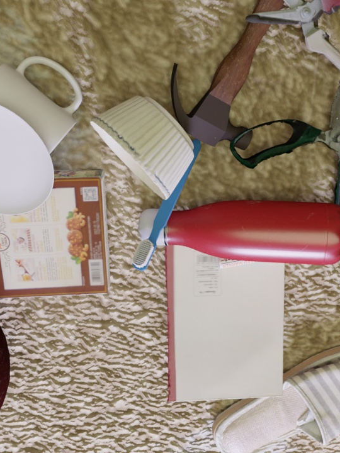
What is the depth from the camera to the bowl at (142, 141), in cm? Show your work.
Edge pixels: (99, 113), (173, 191)
Actual size across the view ≈ 11.6 cm
Apparent size = √((173 - 99)² + (191 - 113)²) = 108 px
Focal length ≈ 580 px
Distance from the camera = focal length × actual size / apparent size = 580 × 11.6 / 108 = 62.3 cm
